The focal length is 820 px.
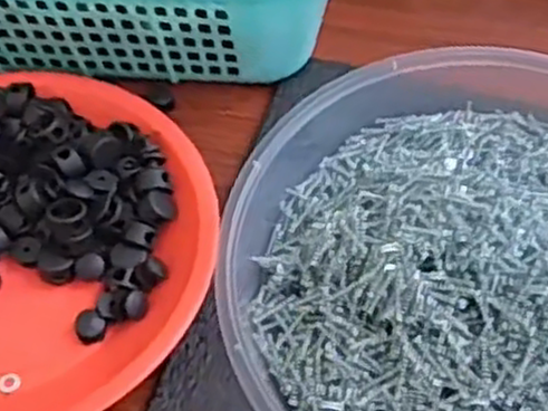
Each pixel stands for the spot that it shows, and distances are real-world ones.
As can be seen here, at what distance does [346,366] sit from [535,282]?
8.3cm

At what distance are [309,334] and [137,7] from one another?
171 millimetres

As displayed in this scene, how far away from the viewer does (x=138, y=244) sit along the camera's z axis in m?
0.39

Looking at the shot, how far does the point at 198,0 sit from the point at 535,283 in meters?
0.20

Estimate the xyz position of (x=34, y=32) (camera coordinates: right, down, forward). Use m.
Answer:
(-0.117, -0.085, 0.420)

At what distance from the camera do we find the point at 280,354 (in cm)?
34.7

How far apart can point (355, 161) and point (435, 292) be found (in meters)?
0.10

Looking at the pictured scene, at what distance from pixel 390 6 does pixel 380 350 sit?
240 mm

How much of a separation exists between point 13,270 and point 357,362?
0.17 m

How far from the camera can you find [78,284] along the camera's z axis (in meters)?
0.39

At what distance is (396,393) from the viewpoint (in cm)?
32.1

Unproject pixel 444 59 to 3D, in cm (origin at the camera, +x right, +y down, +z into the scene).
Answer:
(8.5, -7.3, 40.5)

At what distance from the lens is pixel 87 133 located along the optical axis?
39.8 centimetres

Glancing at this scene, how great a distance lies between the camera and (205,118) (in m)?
0.44

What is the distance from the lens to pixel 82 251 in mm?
380

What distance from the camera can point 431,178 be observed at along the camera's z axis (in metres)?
0.35

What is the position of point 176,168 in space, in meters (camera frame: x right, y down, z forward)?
(-0.045, -0.018, 0.396)

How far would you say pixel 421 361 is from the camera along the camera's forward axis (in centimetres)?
32.1
